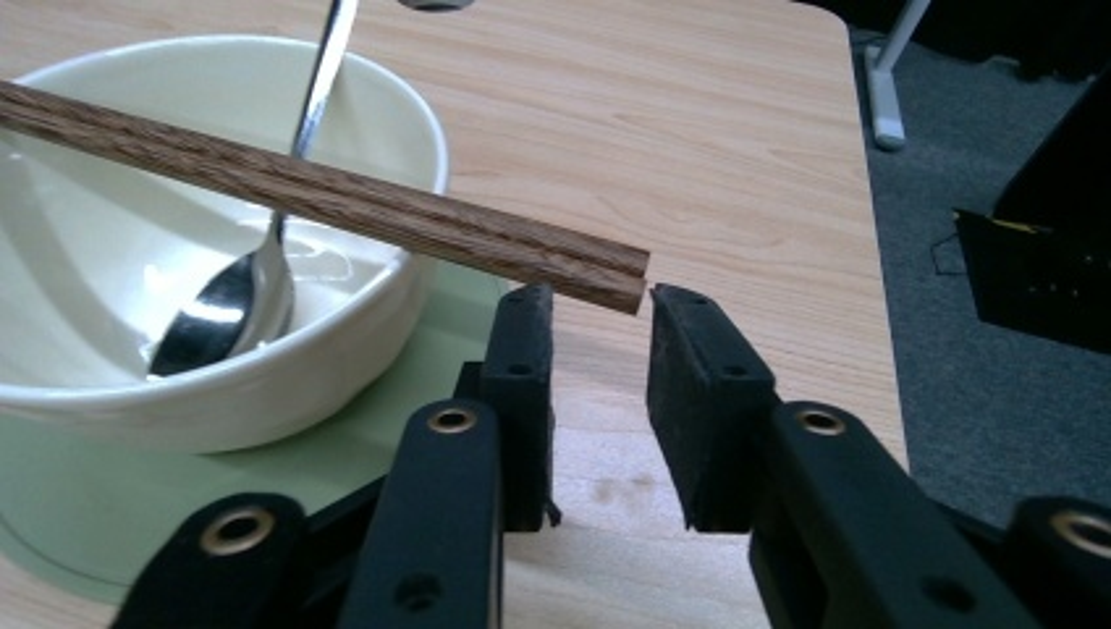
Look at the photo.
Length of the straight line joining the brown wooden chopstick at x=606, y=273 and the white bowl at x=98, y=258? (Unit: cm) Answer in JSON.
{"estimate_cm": 14.9}

